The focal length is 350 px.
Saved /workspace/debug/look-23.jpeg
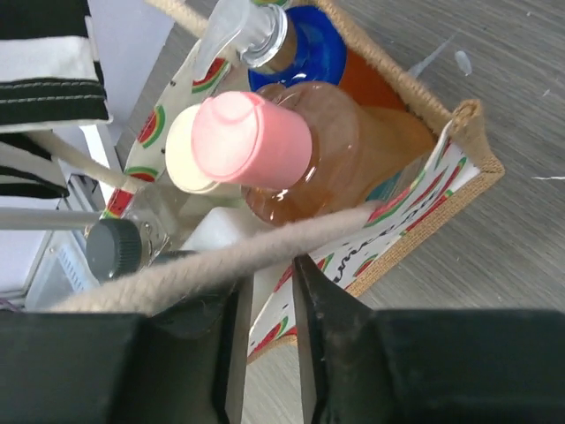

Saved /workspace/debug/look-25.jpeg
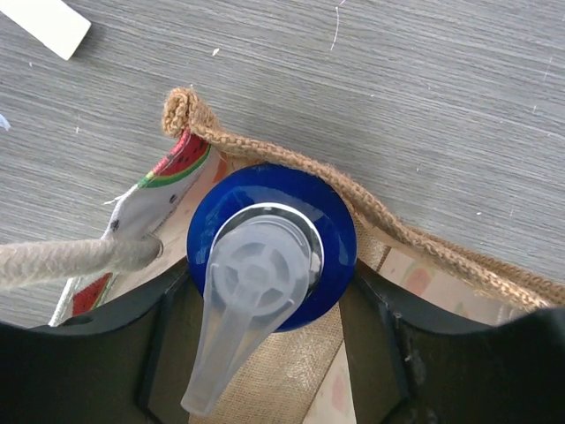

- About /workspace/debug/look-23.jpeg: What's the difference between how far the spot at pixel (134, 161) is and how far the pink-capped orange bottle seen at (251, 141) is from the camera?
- 127 millimetres
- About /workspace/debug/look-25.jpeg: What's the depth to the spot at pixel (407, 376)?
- 67 millimetres
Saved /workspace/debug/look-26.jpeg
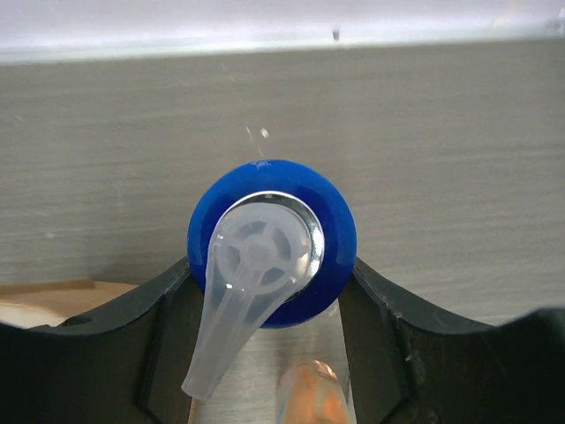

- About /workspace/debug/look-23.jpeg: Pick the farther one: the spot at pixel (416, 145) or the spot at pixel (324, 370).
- The spot at pixel (416, 145)
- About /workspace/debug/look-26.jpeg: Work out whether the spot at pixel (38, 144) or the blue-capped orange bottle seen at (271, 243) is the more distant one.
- The spot at pixel (38, 144)
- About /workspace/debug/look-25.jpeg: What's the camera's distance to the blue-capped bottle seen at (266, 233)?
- 99 millimetres
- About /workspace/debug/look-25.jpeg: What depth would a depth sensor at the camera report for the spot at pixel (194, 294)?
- 121 millimetres
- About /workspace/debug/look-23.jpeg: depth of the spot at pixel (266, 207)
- 139 millimetres
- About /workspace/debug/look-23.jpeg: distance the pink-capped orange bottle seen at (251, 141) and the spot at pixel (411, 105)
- 68 millimetres
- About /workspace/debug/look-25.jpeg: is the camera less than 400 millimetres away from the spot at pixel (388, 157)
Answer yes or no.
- Yes
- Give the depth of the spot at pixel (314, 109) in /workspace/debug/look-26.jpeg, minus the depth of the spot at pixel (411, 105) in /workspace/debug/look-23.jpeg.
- 275 millimetres
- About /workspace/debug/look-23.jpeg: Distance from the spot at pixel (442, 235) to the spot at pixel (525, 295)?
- 63 millimetres
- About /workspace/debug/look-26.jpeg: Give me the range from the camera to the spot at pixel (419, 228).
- 378 millimetres
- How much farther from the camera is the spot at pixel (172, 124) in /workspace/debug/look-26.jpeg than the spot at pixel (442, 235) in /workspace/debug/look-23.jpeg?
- 143 millimetres
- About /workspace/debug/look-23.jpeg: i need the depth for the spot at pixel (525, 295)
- 227 millimetres
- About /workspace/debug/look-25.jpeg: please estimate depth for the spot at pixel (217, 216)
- 113 millimetres
